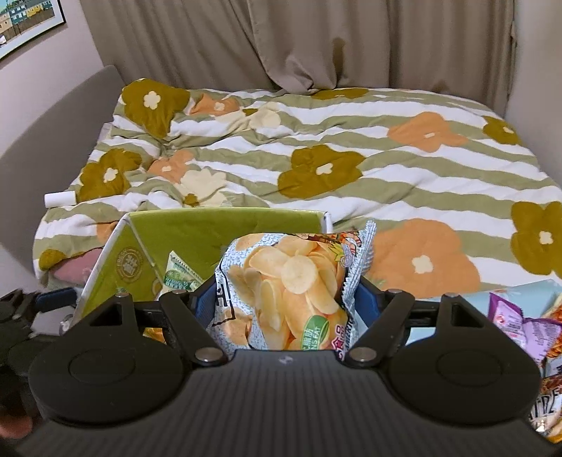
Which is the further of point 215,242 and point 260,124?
point 260,124

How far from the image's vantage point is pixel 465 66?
2.813 feet

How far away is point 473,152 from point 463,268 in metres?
0.447

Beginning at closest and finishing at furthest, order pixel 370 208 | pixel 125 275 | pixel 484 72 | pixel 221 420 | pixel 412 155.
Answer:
pixel 221 420 < pixel 125 275 < pixel 370 208 < pixel 412 155 < pixel 484 72

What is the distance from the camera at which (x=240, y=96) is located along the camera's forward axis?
113.4 centimetres

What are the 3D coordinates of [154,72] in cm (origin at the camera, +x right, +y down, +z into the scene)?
(-72.0, -80.9, 114.7)

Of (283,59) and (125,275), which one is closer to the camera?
(125,275)

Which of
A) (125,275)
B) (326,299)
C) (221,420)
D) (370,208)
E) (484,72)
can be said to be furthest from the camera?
(484,72)

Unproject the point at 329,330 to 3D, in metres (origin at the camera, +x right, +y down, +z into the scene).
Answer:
(0.018, 0.044, 0.096)

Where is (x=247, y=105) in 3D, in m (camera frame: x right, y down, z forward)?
(-0.162, -0.493, 1.062)

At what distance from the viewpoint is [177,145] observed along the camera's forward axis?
3.084ft

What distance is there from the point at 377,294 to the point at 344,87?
3.969 ft

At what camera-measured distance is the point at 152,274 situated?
0.312 meters

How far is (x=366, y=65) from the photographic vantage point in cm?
99.9

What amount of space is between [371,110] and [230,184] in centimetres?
57.0

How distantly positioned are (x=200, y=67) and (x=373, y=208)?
3.762ft

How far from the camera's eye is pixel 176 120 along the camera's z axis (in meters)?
0.927

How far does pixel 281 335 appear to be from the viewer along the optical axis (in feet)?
0.313

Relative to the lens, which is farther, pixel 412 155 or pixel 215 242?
pixel 412 155

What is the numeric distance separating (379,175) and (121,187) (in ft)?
2.687

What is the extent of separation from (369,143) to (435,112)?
33.5cm

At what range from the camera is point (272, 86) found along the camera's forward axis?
1.196 meters

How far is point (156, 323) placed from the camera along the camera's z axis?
8.1 cm
